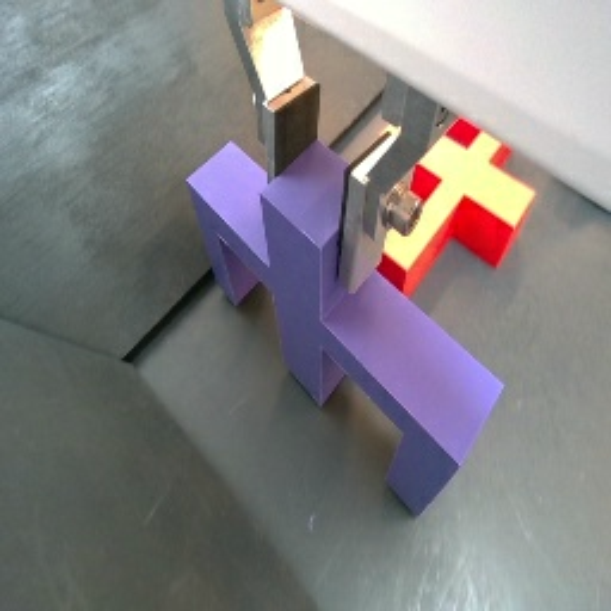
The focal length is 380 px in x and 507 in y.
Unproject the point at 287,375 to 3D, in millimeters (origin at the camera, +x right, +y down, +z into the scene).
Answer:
(-6, 30, 220)

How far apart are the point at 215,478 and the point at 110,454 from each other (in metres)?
0.05

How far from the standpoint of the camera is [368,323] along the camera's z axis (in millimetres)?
164

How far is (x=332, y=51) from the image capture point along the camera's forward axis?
0.967 ft

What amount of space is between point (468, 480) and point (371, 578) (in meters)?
0.06

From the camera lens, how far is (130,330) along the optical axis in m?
0.22

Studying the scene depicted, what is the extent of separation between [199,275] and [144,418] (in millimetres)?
80

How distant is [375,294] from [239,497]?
0.10 meters

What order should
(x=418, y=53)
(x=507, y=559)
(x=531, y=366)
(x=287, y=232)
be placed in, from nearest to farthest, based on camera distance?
(x=418, y=53) → (x=287, y=232) → (x=507, y=559) → (x=531, y=366)

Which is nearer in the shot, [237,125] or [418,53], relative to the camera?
[418,53]

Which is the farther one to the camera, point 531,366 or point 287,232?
point 531,366

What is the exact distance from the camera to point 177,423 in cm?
21.1

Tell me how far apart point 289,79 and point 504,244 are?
0.532 feet

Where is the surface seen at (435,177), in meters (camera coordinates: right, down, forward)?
(0.090, -0.064, 0.245)

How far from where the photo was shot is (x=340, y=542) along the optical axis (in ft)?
0.59

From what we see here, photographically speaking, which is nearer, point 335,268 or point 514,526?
point 335,268

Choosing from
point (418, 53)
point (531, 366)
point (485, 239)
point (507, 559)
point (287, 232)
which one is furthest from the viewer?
point (485, 239)

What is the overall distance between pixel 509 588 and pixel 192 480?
0.15m

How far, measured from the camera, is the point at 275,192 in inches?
5.84

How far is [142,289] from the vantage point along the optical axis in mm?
226

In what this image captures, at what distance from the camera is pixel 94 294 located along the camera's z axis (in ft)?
0.70

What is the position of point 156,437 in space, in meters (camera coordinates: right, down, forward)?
(-0.071, 0.049, 0.185)

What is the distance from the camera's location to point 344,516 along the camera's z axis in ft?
0.61
